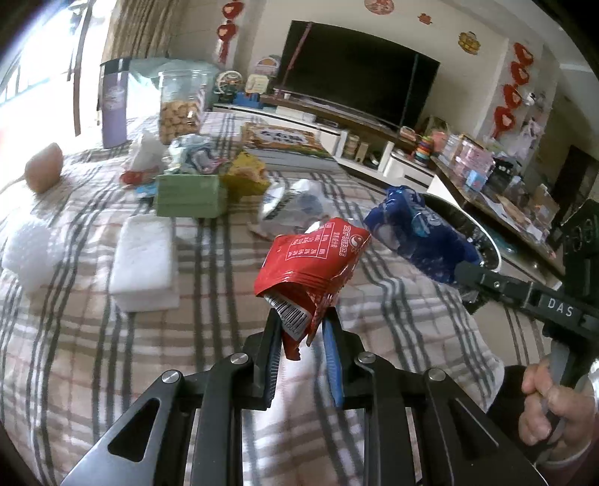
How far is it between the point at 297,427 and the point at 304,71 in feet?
6.583

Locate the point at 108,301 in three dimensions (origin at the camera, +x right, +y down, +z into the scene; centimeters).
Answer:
(-15.7, 3.6, 13.9)

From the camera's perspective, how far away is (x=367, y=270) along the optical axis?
22.9 centimetres

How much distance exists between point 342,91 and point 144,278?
1.883 meters

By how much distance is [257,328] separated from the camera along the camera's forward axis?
16.2 cm

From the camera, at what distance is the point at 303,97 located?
156.1 cm

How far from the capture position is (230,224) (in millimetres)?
231

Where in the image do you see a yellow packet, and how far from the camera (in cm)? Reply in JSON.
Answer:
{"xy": [245, 176], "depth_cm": 23.7}

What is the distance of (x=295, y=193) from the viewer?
21.5 centimetres

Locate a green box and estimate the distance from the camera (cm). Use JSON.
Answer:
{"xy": [187, 196], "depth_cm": 15.7}

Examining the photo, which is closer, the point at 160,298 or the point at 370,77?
the point at 160,298

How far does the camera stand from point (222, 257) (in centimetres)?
20.0

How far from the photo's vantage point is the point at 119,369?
0.109m

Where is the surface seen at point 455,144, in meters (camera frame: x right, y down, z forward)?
(0.877, -0.650, 1.031)

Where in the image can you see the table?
(94, 318)

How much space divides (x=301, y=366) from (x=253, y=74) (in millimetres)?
2179

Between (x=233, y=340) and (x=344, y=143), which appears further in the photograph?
(x=344, y=143)

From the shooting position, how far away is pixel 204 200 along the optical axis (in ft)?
0.533

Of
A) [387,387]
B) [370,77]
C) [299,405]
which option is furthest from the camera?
[370,77]

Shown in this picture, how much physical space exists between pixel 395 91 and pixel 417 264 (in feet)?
5.844

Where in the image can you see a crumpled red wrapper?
(313, 262)

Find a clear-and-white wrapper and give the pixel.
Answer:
(288, 206)
